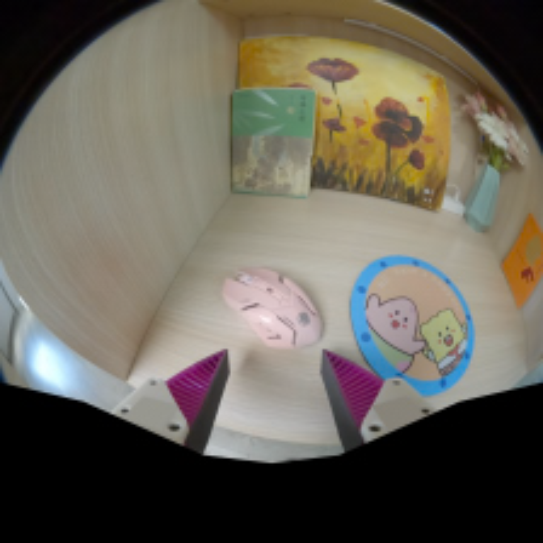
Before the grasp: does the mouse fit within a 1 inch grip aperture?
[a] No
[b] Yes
[a] No
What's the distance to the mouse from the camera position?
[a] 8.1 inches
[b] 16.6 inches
[a] 8.1 inches
